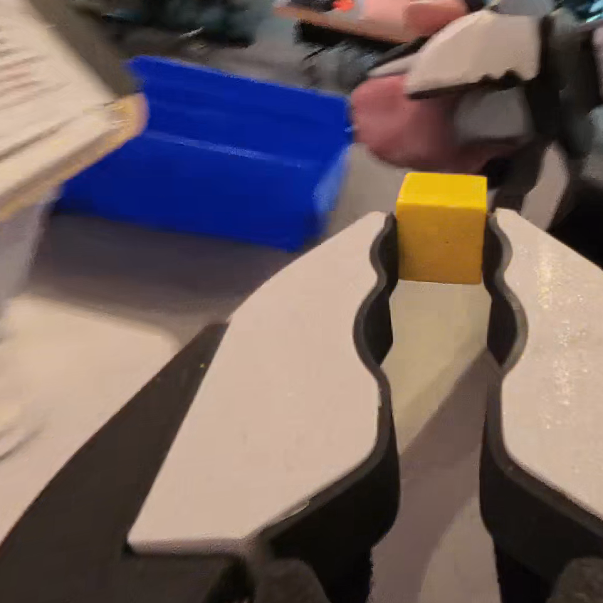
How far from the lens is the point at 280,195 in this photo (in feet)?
1.801

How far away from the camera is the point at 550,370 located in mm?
78

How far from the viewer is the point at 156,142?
1.779 feet

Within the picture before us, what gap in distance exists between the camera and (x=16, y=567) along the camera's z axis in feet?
0.233

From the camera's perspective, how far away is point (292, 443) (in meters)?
0.077

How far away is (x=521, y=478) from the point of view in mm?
66

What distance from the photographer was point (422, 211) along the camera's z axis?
0.125 m

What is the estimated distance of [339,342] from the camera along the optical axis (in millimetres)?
91
